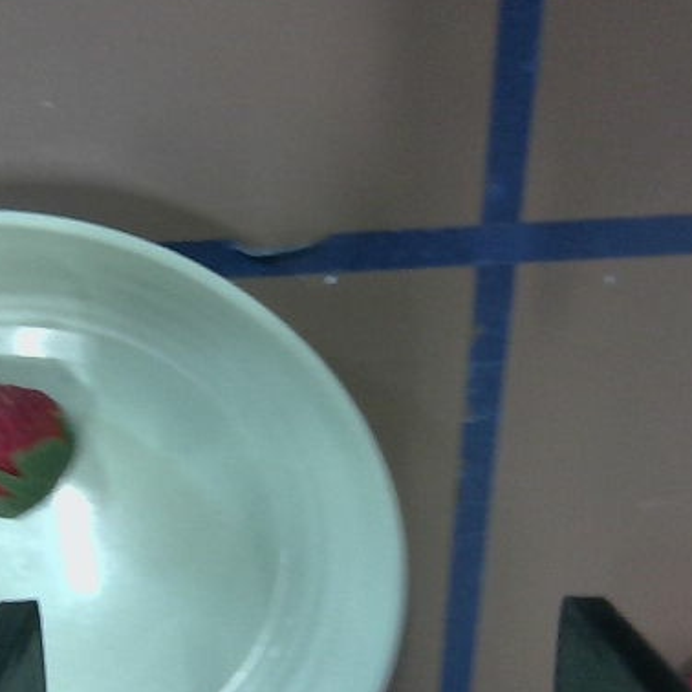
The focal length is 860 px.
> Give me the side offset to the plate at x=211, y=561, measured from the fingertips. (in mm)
20 mm left
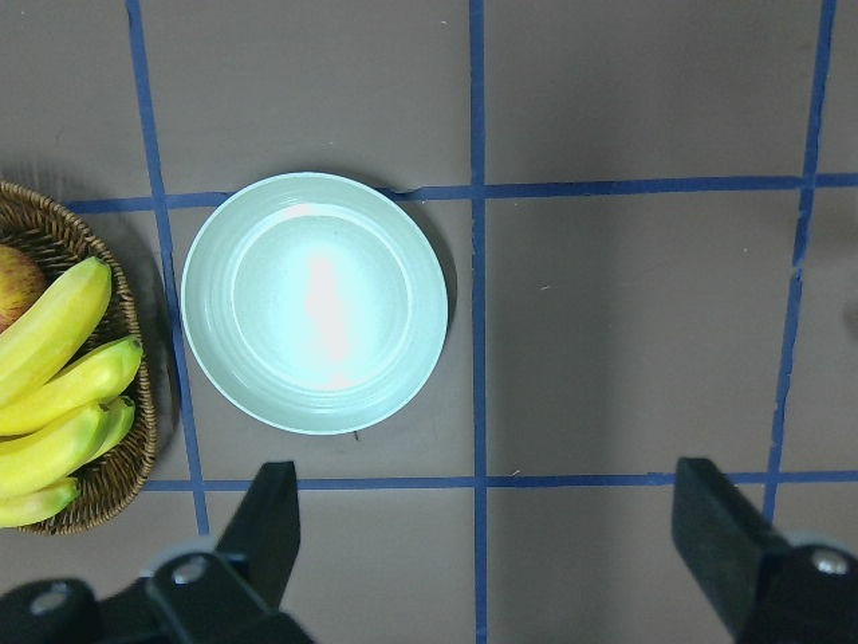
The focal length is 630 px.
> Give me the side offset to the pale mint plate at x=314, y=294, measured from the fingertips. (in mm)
114 mm left
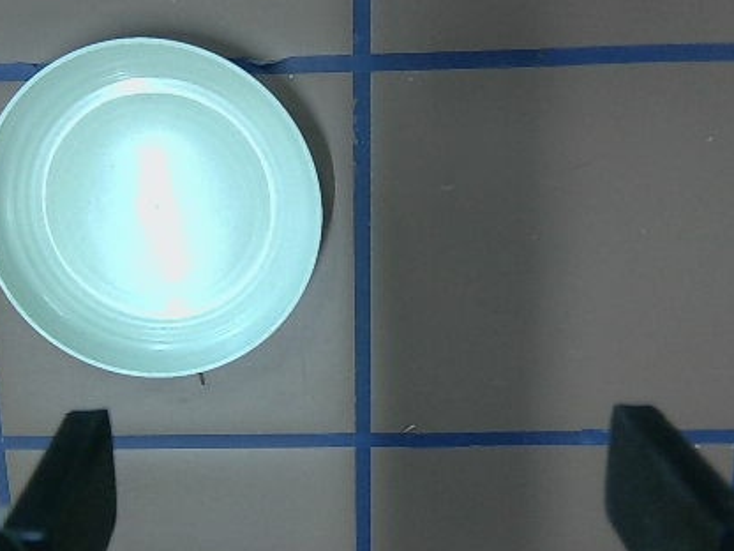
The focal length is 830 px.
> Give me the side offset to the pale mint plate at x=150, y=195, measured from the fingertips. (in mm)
106 mm left
